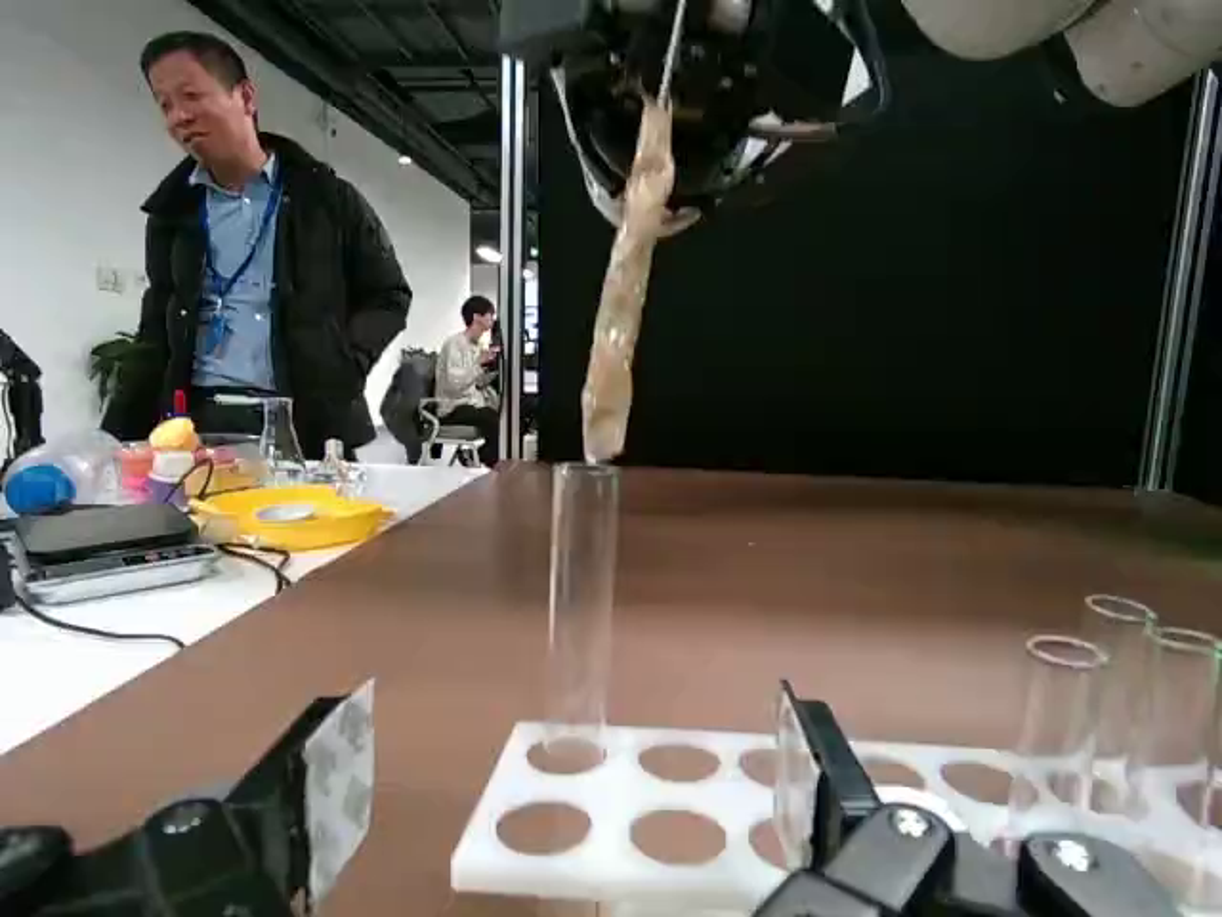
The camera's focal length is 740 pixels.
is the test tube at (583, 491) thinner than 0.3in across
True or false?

false

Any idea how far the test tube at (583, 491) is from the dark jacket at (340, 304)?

52.0in

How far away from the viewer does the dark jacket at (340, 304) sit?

54.6in

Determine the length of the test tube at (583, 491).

3.4in

